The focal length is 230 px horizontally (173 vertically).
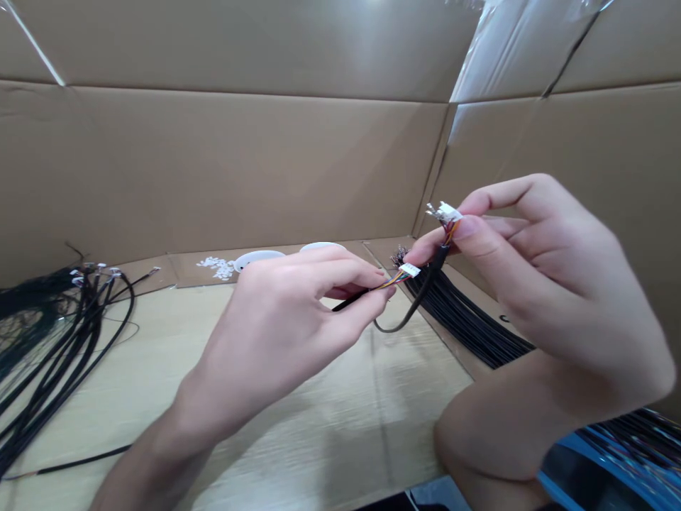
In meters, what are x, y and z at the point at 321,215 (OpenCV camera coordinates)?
(-0.054, -0.149, 0.630)

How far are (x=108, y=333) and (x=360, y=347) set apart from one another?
42.9cm

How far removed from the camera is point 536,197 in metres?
0.10

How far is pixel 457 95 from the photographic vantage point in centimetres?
49.3

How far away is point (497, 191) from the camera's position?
0.373 feet

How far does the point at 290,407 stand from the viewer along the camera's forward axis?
29.6 centimetres

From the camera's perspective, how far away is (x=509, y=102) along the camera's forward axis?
1.303ft

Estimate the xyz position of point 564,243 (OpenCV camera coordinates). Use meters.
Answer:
(0.092, -0.007, 0.097)

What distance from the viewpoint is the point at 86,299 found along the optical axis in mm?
435

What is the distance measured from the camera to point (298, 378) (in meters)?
0.10

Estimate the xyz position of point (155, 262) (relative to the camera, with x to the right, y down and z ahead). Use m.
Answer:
(-0.475, 0.025, 0.570)

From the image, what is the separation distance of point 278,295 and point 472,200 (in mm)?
115

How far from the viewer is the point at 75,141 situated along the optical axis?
39.0cm

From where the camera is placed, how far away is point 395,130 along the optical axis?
540 millimetres

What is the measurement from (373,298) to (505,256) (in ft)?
0.25
